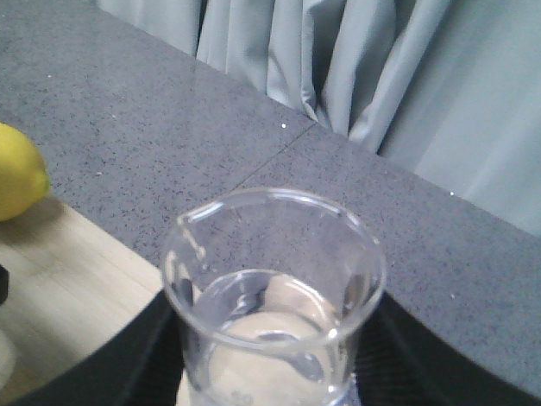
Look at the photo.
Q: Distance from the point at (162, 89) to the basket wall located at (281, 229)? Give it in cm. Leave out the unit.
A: not in this picture
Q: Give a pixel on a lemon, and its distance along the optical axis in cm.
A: (15, 181), 25.5 cm
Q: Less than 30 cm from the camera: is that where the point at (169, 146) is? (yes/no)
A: no
